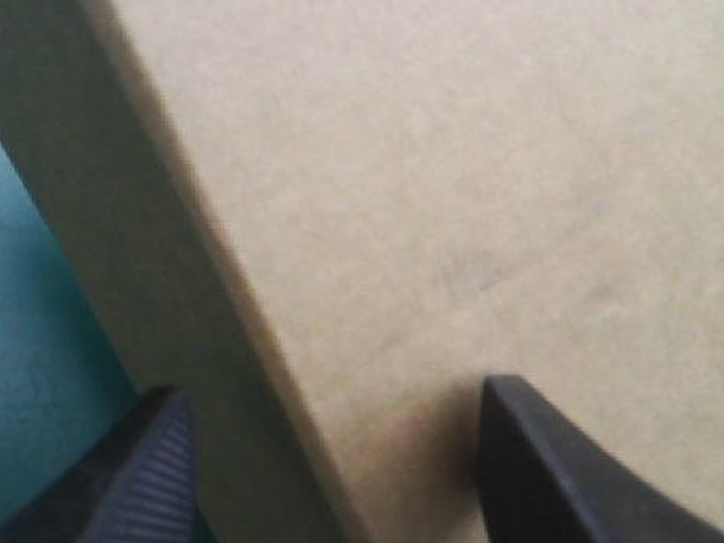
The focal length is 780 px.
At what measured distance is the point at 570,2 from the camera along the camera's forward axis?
13.8 cm

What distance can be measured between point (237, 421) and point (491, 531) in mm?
49

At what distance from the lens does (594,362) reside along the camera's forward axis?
0.470ft

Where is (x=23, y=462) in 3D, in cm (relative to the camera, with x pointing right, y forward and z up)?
(-12.4, 28.8, -7.0)

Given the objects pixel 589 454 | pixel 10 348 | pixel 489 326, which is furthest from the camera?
pixel 10 348

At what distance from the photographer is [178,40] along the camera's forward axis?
0.335 feet

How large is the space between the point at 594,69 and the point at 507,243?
1.46 inches

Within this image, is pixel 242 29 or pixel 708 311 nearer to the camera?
pixel 242 29

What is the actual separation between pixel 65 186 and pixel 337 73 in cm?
7.1

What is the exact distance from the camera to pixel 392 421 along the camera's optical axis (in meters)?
0.12

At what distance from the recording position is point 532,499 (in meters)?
0.10

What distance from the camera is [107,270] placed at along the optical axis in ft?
0.55

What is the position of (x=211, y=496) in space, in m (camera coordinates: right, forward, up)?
(-0.037, 0.198, -0.056)

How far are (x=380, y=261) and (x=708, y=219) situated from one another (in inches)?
3.03

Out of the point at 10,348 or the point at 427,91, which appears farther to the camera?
the point at 10,348

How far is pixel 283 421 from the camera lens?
4.71 inches

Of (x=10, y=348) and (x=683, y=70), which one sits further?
(x=10, y=348)

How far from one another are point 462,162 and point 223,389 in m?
0.06

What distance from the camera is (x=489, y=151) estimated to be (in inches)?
5.09

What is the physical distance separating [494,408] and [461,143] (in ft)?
0.14

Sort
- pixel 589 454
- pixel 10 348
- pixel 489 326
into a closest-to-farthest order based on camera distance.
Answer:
1. pixel 589 454
2. pixel 489 326
3. pixel 10 348

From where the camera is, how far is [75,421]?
0.30m

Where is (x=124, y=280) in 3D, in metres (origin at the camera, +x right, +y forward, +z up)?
(-0.048, 0.158, -0.002)
